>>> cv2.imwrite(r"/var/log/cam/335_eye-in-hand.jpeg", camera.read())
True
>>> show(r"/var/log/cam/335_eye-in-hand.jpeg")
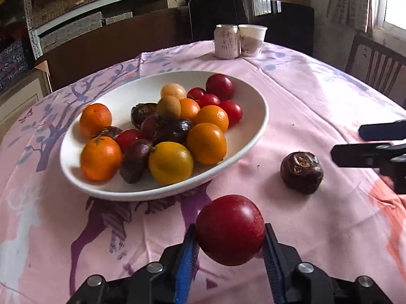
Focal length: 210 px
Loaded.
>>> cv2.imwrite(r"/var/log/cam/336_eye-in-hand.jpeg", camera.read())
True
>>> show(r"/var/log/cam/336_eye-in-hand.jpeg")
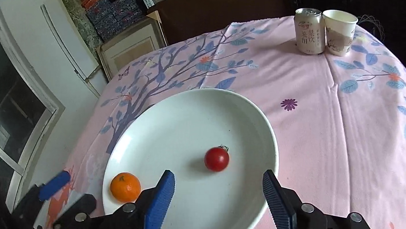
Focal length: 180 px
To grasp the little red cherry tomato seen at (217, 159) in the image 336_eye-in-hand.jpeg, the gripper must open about 3.1 cm.
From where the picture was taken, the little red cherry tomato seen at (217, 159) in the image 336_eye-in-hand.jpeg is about 20.3 cm away.
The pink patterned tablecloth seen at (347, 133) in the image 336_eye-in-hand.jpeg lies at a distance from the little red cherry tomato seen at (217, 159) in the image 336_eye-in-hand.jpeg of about 17.3 cm.
